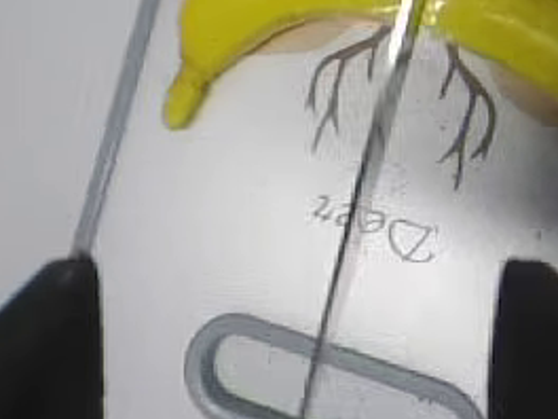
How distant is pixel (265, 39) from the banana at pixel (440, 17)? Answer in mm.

~74 mm

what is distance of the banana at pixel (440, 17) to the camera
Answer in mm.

Looks like 336 mm.

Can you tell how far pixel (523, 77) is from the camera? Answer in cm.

Around 35.9 cm.

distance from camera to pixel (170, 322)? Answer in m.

0.399 m.

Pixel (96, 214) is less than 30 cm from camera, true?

No.

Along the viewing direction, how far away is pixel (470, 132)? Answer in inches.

Close to 14.4 in.

